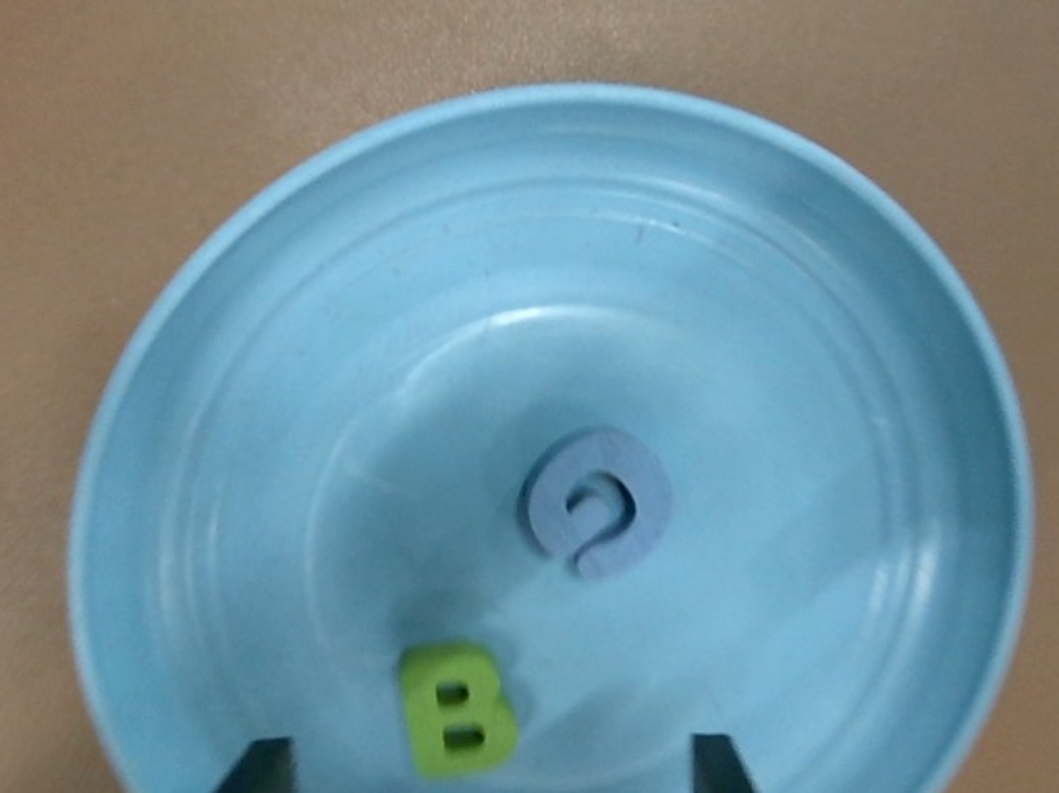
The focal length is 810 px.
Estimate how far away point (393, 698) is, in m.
0.188
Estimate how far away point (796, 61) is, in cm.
17.0
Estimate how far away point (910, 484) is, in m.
0.186
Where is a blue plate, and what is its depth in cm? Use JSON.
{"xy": [250, 401], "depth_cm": 16.5}
